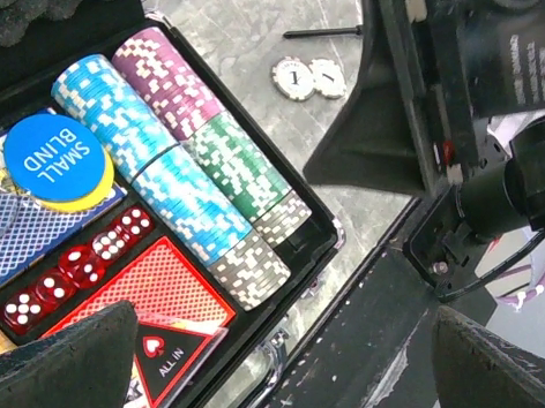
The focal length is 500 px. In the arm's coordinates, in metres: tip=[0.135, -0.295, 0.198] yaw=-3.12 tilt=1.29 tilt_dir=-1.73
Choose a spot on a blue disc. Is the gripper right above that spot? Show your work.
Blue disc: pixel (54, 152)
Spot straight below the gripper: (148, 366)
Offset right in the image ≈ -0.065 m
Offset up in the image ≈ 0.107 m
Image right, in the arm's axes = (cos(yaw), sin(yaw)) = (cos(-3.12), sin(-3.12)) = (-1.000, -0.022)
Image up, in the arm's axes = (-sin(yaw), cos(yaw)) = (0.022, -1.000)
Move = offset right × image right + offset up × image up = -0.065 × (-1.000, -0.022) + 0.107 × (0.022, -1.000) = (0.067, -0.106) m
Target = tip + move = (0.135, -0.295) + (0.067, -0.106) = (0.202, -0.401) m
Distance to move = √(0.067² + (-0.106)²) = 0.125 m
Lined up (within 0.02 m)? 0.125 ≥ 0.02, so no
